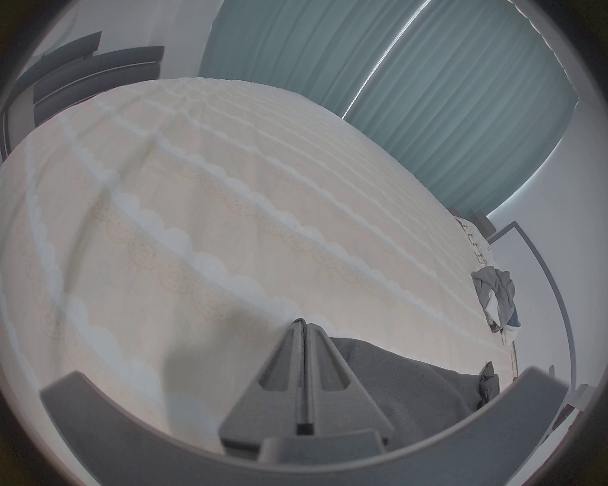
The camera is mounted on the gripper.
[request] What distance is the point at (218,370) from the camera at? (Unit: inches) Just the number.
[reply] 2.7
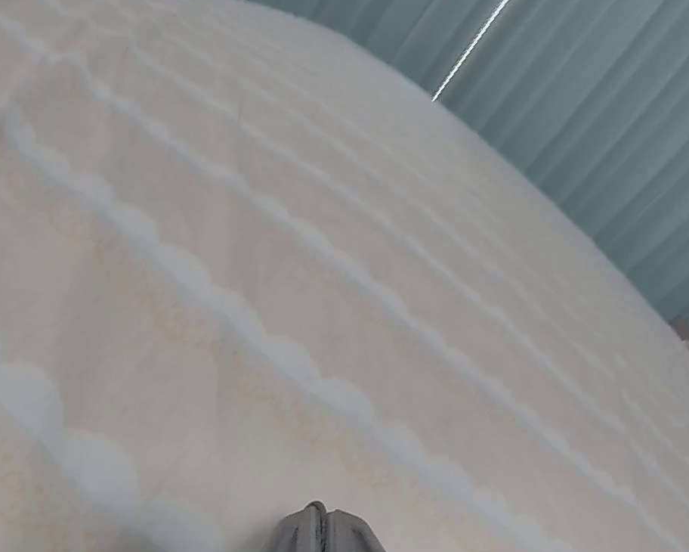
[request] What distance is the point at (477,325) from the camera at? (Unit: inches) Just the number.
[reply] 10.0
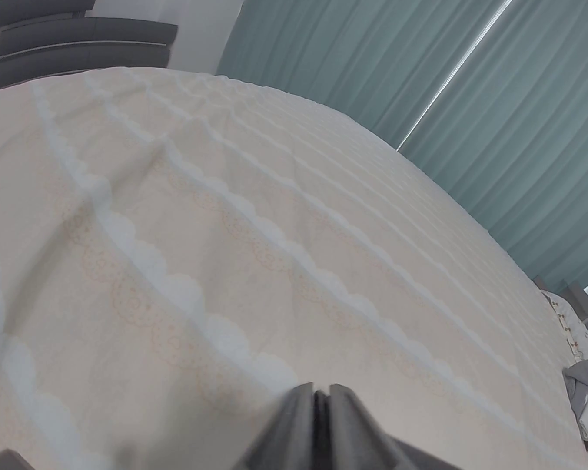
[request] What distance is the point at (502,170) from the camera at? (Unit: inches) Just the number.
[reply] 40.1
